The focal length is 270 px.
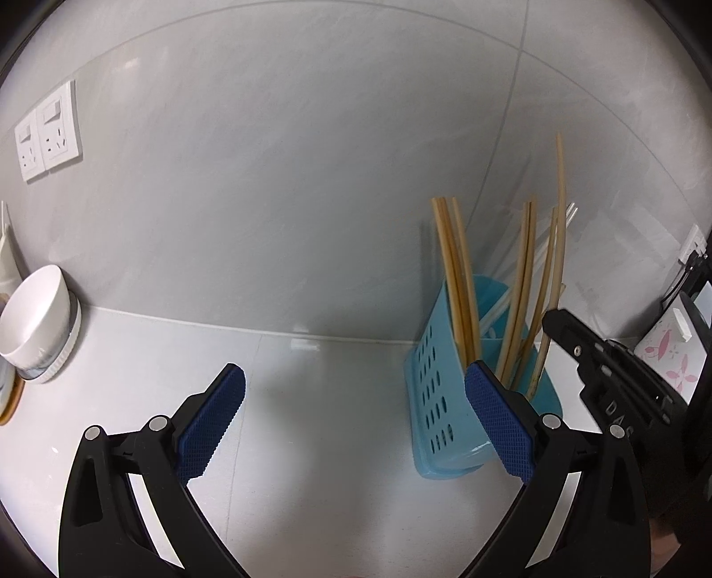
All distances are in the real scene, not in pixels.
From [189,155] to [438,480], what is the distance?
34.9cm

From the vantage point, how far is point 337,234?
8.49 inches

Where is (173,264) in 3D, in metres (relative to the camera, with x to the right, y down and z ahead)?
(-0.181, -0.028, 0.231)

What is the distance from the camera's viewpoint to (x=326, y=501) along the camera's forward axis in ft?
0.606

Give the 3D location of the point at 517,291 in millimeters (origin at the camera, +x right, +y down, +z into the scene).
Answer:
(122, -1, 178)

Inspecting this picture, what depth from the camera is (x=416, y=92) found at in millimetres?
136

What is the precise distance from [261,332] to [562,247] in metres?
0.302

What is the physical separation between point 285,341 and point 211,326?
96mm

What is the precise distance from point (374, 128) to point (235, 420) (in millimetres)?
274

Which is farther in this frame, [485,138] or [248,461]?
[248,461]

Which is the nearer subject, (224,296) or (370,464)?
(370,464)

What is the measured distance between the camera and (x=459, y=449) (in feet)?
0.526

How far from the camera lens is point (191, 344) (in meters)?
0.277

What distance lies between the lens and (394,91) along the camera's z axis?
0.450 feet

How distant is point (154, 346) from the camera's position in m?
0.264

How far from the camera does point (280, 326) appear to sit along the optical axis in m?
0.298
